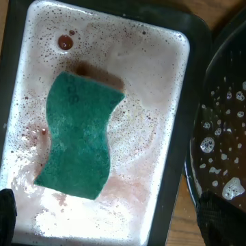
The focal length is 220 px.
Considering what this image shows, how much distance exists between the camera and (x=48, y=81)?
0.726 ft

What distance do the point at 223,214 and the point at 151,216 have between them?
0.650ft

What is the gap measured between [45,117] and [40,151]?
0.036 m

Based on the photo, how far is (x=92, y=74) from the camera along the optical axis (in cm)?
22.8

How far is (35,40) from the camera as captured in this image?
0.214 m

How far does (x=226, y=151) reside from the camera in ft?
0.884

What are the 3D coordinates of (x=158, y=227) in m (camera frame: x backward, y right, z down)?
(-0.265, 0.042, 0.124)

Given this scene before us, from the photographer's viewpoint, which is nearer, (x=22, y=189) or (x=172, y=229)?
(x=22, y=189)

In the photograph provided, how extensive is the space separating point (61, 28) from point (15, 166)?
0.149m

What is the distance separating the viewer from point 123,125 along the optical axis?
0.241 m

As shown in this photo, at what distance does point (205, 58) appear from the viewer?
0.248 meters

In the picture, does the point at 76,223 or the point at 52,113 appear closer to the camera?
the point at 52,113

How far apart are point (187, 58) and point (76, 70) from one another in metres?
0.120

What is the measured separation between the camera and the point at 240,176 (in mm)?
276

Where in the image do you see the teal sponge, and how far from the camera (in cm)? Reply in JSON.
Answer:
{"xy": [79, 137], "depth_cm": 21.3}

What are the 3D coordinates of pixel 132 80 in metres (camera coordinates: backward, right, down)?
(-0.237, 0.009, -0.045)

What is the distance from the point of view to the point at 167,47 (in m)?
0.240

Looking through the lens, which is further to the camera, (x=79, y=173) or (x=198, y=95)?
(x=198, y=95)
